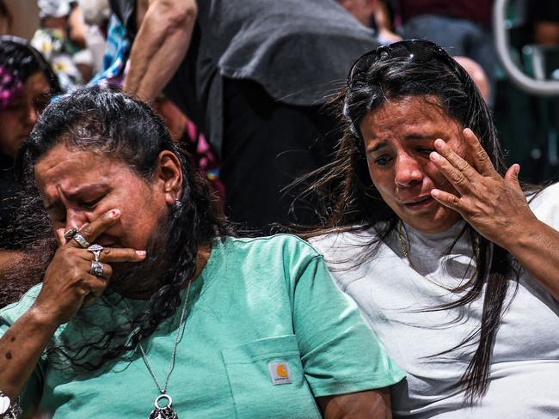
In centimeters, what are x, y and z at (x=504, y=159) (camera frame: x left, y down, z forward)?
(-57, -13, 240)

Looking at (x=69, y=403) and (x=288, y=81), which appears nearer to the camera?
(x=69, y=403)

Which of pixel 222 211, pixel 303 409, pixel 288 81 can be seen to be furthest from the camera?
pixel 288 81

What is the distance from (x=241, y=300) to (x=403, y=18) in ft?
13.2

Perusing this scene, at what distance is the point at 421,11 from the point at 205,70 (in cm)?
258

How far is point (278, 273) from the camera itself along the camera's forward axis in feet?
7.03

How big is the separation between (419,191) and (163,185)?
60cm

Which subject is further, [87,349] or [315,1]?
[315,1]

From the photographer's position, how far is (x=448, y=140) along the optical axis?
2234 mm

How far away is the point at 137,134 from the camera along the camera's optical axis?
2.17 meters

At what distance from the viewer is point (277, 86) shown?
130 inches

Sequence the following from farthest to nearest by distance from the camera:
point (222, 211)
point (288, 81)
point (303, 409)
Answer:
point (288, 81) → point (222, 211) → point (303, 409)

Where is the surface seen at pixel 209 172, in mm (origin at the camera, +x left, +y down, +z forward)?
(292, -156, 3936)

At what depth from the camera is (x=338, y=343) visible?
205 centimetres

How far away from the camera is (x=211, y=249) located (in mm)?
2262

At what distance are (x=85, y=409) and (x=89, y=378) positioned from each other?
2.8 inches

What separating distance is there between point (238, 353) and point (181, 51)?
1.63m

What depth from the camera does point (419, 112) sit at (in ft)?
7.35

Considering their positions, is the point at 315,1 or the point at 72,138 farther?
the point at 315,1

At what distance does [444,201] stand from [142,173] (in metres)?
0.69

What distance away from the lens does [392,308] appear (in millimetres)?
2275

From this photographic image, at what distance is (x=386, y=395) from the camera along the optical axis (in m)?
2.09

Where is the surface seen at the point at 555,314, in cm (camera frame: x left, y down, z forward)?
(-63, 24, 215)
